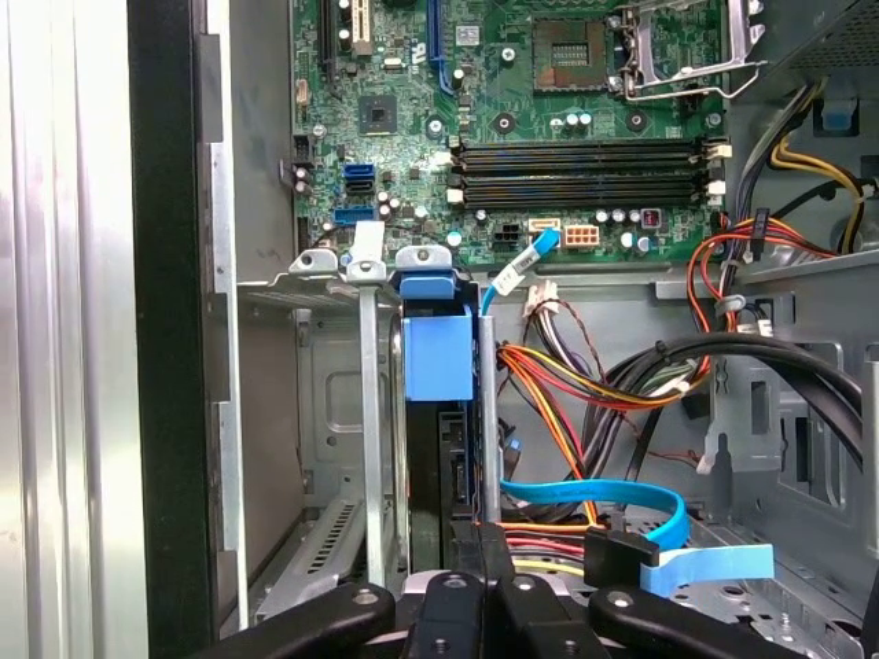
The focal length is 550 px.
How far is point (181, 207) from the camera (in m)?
0.15
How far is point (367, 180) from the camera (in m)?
0.30
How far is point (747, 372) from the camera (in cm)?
26.5
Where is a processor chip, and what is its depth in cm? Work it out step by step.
Pixel: (569, 47)
Edges: (533, 55), (604, 55)
Apparent size = 604 - 533 = 71 px
Physical size ≈ 4.0 cm
Depth = focal length * physical size / apparent size = 550 * 4.0 / 71 = 31.0 cm
